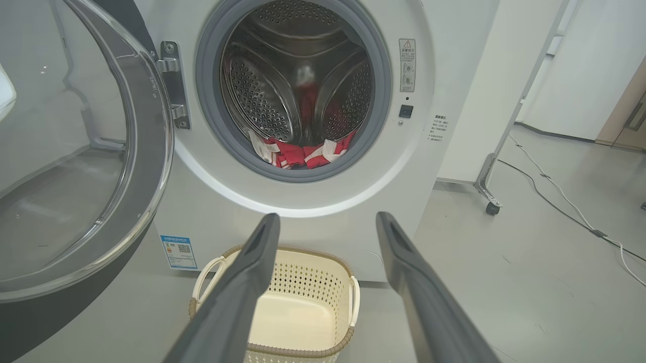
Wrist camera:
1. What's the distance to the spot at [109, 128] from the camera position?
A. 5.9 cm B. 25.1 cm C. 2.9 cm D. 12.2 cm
B.
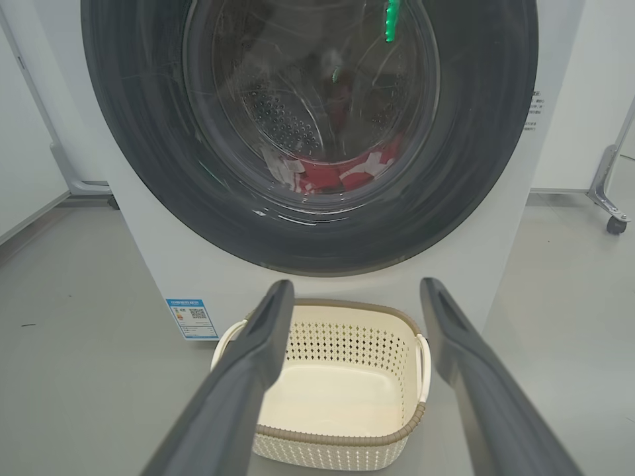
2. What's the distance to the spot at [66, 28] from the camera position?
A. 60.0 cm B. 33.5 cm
B.
